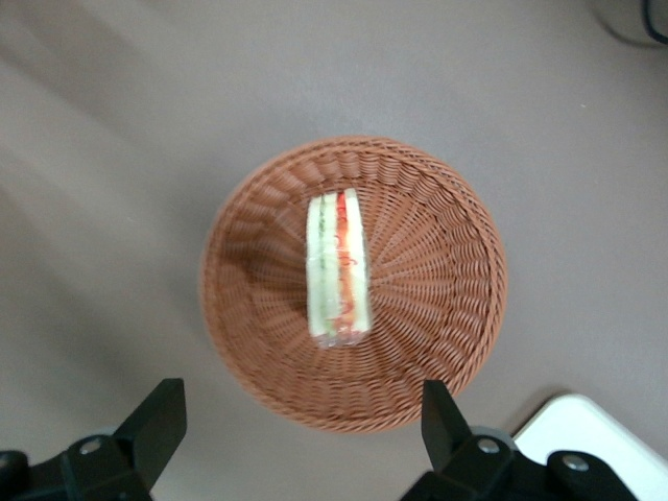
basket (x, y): <438, 271>
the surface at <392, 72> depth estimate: 0.409 m.
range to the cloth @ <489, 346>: Can't see any cloth.
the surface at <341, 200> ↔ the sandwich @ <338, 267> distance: 0.078 m.
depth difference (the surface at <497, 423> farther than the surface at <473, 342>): 0.070 m.
